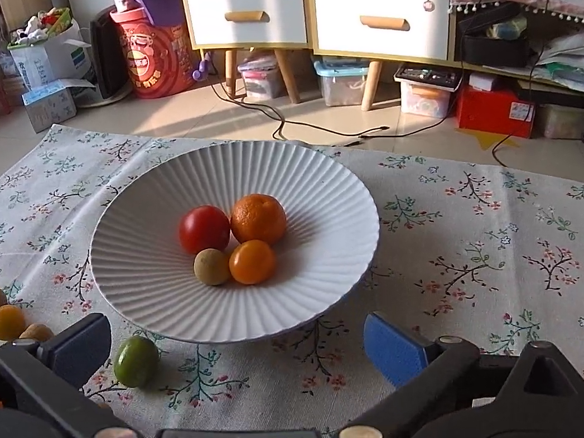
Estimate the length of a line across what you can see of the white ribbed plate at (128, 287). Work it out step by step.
Real size ≈ 20.1 cm
Edge pixels: (89, 265), (379, 218)
Size in the image = √((379 − 89)² + (265 − 218)²) = 294 px
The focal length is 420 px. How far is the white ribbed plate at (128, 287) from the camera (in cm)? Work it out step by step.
Distance from the camera = focal length × real size ÷ size in the image = 420 × 20.1 ÷ 294 = 28.7 cm
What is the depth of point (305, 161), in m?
0.342
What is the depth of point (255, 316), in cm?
24.2
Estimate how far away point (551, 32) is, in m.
0.760
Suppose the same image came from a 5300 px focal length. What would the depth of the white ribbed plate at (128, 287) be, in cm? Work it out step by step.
Distance from the camera = focal length × real size ÷ size in the image = 5300 × 20.1 ÷ 294 = 362.3 cm
